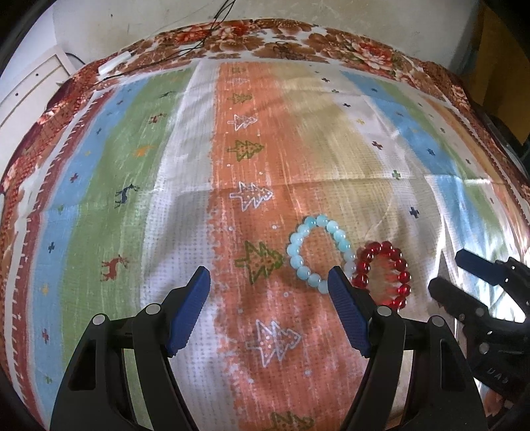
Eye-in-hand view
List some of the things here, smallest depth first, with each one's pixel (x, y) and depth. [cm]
1. light blue bead bracelet: [314, 280]; 16.2 cm
2. red bead bracelet: [386, 248]; 17.4 cm

